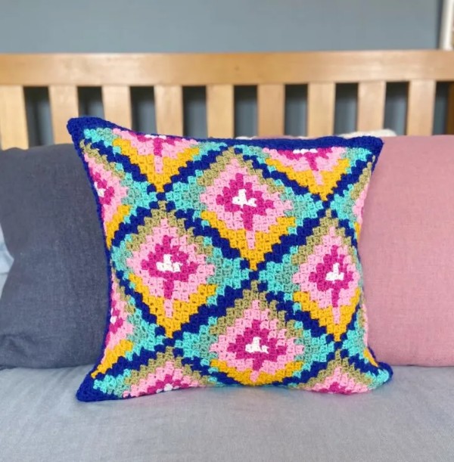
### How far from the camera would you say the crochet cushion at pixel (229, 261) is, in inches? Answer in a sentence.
From the lens, the crochet cushion at pixel (229, 261) is about 36.4 in away.

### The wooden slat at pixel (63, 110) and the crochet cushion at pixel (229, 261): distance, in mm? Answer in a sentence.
The crochet cushion at pixel (229, 261) lies at a distance from the wooden slat at pixel (63, 110) of about 688 mm.

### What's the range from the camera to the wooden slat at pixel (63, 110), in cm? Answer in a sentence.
Along the camera's viewing axis, the wooden slat at pixel (63, 110) is 145.7 cm out.

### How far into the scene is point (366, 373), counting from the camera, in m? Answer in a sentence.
Looking through the camera, point (366, 373) is about 0.969 m away.

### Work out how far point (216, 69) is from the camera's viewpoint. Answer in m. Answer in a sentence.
Point (216, 69) lies at roughly 1.443 m from the camera.

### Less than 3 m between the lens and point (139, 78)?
Yep

